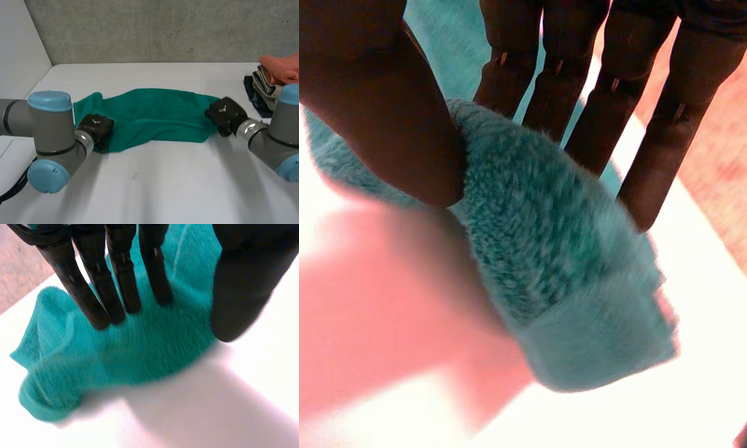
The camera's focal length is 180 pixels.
(1) Is the surface at (254, 369) less than 0.4 m away from where the picture was taken?
Solution: Yes
(2) Relative to the camera, is the surface at (189, 435) nearer than the surface at (271, 315)?
Solution: Yes
(3) What is the depth value of the surface at (285, 316) (meters)? Just the number.
Solution: 0.182
(4) How far do you reckon the surface at (285, 316) is from the surface at (266, 360) (meters)? Just the number.
Solution: 0.055
(5) How far is the surface at (271, 315) away from the surface at (10, 378) (meters)? Just the number.
Solution: 0.408
